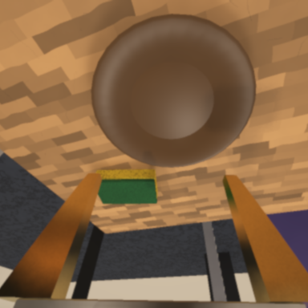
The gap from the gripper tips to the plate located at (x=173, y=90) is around 9.7 cm.
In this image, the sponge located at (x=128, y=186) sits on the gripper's left.
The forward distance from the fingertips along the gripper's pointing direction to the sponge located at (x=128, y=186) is 7.5 cm.
